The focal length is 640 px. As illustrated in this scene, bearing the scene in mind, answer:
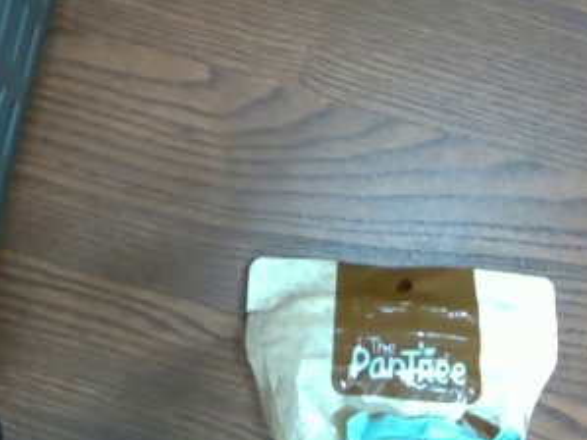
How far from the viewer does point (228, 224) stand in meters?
0.335

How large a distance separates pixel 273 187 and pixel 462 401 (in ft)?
0.462

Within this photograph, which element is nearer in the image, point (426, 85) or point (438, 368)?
point (438, 368)

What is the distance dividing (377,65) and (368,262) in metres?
0.107

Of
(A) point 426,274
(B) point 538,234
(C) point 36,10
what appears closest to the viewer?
(C) point 36,10

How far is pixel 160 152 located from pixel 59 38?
8.2 cm

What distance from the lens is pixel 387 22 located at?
13.76 inches

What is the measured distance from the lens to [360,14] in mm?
349

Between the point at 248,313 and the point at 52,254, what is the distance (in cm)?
10.7

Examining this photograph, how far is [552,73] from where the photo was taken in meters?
0.351

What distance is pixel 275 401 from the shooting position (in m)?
0.300

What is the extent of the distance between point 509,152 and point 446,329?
0.356ft

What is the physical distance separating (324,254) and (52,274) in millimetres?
141

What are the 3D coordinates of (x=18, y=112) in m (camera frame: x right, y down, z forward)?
(-0.125, -0.049, 0.290)

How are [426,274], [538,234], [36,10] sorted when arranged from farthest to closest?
[538,234], [426,274], [36,10]

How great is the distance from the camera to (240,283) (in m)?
0.332

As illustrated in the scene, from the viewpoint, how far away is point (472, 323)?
30.4 cm

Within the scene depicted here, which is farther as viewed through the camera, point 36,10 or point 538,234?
point 538,234

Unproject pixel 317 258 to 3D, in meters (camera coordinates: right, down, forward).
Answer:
(0.013, 0.020, 0.335)

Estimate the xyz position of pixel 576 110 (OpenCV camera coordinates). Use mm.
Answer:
(157, -60, 349)

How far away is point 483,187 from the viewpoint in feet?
1.125

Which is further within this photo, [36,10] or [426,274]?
[426,274]

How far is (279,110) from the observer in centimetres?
34.2
